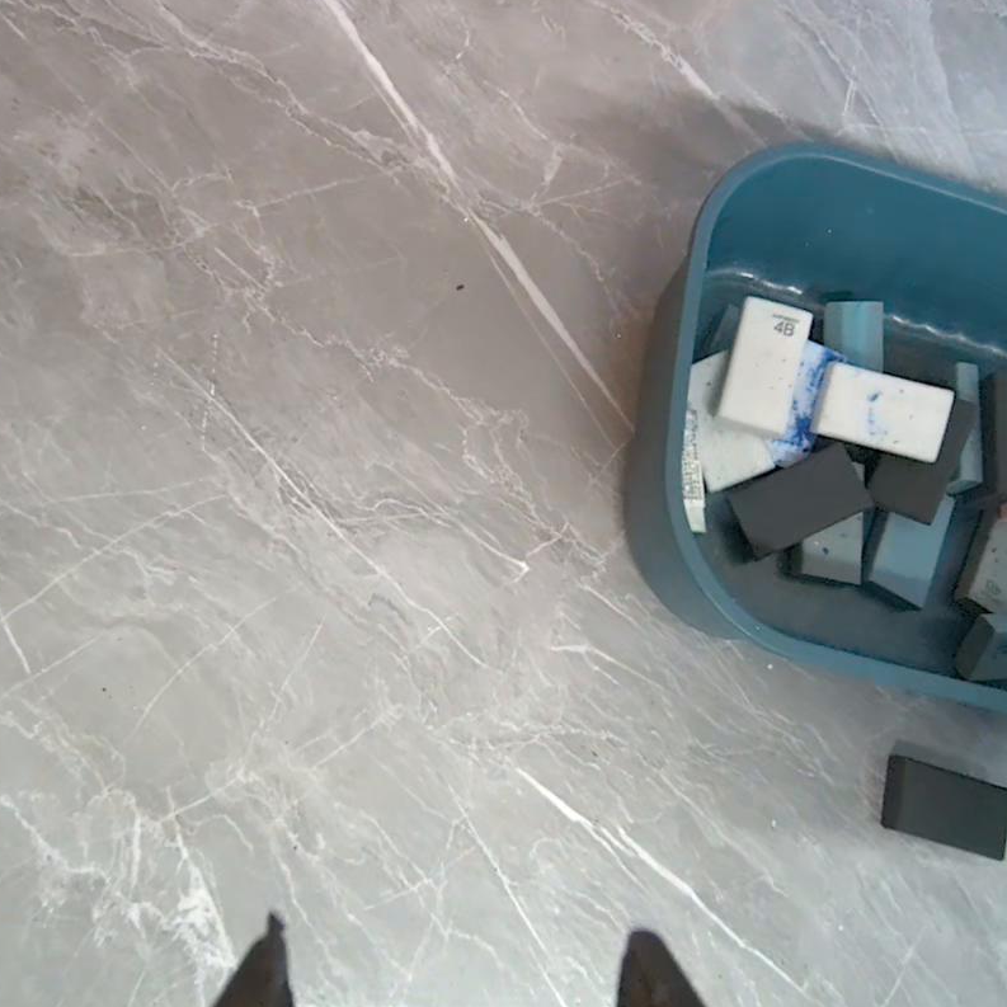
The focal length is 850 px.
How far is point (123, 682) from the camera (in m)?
0.278
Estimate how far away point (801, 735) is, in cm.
31.6
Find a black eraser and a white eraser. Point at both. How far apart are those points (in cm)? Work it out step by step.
Black eraser: pixel (941, 805), depth ≈ 31.1 cm
White eraser: pixel (883, 413), depth ≈ 30.8 cm
Gap across the image ≈ 13.6 cm
Depth gap = 31.1 − 30.8 = 0.3 cm
Total distance = √(gap across the image² + depth gap²) = √(13.6² + 0.3²) = 13.6 cm
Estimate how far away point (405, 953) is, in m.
0.277
